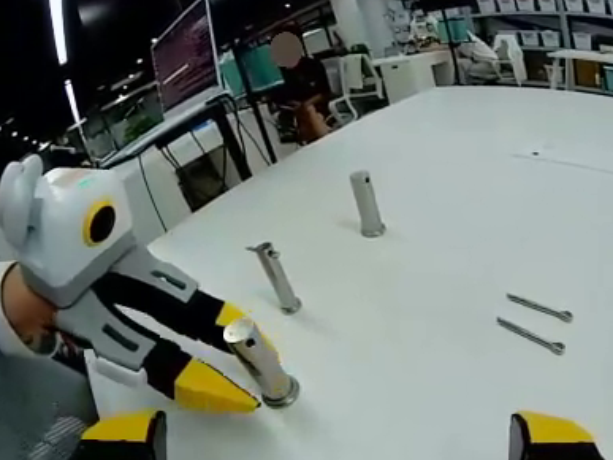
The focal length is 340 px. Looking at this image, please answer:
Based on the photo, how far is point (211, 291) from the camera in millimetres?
345

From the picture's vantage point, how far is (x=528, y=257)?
0.232 metres

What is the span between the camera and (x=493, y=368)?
166 mm

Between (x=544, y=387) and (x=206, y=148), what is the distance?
2.087m

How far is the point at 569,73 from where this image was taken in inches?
120.83

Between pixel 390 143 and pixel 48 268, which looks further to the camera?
pixel 390 143

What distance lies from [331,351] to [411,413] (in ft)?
0.250

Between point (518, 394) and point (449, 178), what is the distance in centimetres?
30.4

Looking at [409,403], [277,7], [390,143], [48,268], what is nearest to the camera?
[48,268]

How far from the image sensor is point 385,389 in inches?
7.16

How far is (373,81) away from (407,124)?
301.2 centimetres

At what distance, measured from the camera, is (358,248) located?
1.066 feet

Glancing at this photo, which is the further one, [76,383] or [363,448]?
[76,383]

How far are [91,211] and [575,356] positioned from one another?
0.953 feet

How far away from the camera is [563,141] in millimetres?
401

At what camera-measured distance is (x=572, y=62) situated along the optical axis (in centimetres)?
299.7

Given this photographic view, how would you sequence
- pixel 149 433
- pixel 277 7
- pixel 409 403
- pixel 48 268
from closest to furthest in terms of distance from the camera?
1. pixel 149 433
2. pixel 48 268
3. pixel 409 403
4. pixel 277 7

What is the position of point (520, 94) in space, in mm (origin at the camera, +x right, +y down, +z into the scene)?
(562, -384, 717)

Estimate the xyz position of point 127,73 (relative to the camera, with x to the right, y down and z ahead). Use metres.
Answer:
(-2.881, -2.595, 4.453)

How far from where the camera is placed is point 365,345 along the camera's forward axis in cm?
21.9

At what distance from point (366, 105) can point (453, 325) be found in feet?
11.853

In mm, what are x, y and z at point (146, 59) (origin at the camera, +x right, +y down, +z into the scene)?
(-2621, -2863, 4563)
